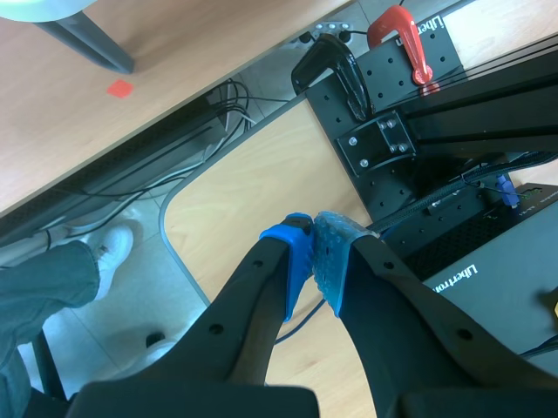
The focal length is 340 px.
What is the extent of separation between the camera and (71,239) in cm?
109.5

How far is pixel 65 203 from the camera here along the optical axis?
23.72 inches

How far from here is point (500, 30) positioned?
1.409 feet

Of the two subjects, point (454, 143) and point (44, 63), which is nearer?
point (454, 143)

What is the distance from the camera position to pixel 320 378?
0.490 m

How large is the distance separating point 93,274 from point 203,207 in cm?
76.6

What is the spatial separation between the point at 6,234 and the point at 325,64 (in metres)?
0.599

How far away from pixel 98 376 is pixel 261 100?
113.4cm

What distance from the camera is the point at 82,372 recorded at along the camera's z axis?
121.9cm

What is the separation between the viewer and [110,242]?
106.7 centimetres

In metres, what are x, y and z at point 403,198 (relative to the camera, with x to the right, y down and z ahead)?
(0.156, -0.023, 0.441)

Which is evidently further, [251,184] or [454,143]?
[251,184]

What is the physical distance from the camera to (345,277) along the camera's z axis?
0.110 m

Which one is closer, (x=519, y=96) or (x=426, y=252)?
(x=519, y=96)

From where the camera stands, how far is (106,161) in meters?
0.558

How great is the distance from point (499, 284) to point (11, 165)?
0.596 m

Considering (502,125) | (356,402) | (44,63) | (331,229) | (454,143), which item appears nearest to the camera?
(331,229)

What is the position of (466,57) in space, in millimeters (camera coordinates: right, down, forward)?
(234, -201, 428)

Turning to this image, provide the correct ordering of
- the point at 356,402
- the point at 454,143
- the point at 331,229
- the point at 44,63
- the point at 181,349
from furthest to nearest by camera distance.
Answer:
the point at 356,402 → the point at 44,63 → the point at 454,143 → the point at 331,229 → the point at 181,349

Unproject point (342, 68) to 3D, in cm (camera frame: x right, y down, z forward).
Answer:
(6.9, -17.0, 39.3)

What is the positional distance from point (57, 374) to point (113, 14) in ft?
3.824

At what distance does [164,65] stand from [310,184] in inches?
8.96

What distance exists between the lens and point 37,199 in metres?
0.580
